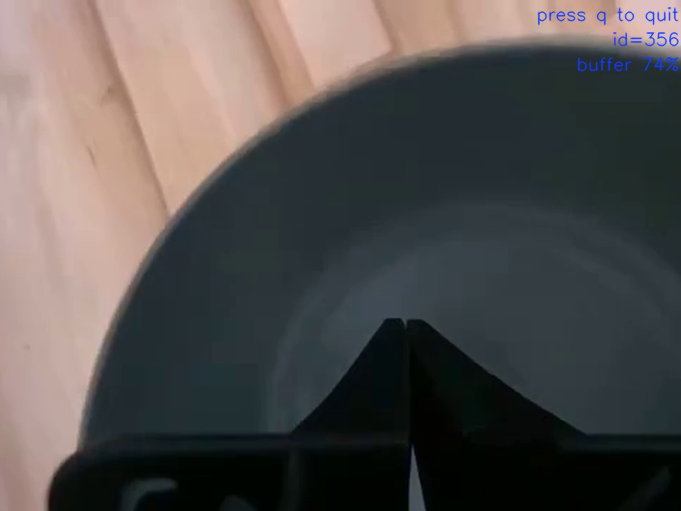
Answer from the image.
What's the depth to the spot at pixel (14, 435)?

0.253 m.

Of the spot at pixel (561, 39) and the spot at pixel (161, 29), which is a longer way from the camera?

The spot at pixel (161, 29).

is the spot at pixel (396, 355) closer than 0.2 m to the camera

Yes.

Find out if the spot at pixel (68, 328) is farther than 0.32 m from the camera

No.

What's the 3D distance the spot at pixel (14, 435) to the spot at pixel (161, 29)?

0.230 m.

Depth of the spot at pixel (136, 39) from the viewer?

0.257 m.

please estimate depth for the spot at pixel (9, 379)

0.257 m.

